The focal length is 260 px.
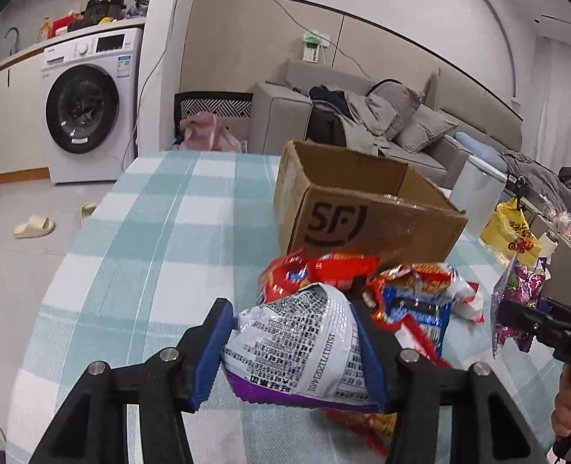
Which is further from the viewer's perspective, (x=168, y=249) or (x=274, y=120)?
(x=274, y=120)

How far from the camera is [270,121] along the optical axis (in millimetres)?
1371

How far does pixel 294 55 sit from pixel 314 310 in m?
2.26

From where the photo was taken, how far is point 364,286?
274 mm

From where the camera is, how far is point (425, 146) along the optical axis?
183.1cm

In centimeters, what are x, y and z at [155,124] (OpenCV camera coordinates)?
(-84.3, -70.4, 142.5)

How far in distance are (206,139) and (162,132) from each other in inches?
18.46

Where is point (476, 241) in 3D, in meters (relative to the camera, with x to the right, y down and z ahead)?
(0.522, 0.022, 0.568)

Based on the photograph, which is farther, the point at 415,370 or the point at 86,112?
the point at 86,112

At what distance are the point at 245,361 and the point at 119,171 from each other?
193.1 cm

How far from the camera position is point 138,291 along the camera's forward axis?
27.8 centimetres

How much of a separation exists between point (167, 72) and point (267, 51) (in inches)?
33.70

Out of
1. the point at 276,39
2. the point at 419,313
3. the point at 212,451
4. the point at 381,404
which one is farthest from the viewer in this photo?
the point at 276,39

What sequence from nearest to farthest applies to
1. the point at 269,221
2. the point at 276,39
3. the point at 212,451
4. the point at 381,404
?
the point at 381,404 → the point at 212,451 → the point at 269,221 → the point at 276,39

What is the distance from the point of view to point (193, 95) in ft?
6.21

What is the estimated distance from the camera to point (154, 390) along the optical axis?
0.183 ft

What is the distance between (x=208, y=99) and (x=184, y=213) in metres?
1.94

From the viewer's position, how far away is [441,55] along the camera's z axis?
1.86m

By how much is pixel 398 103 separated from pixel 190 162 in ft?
5.69

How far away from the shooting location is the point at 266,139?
4.715ft

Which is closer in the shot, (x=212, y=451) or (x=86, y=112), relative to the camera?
(x=212, y=451)

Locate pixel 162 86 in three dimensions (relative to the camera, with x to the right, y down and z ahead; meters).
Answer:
(-0.782, -0.927, 1.318)

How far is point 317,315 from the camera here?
98 mm
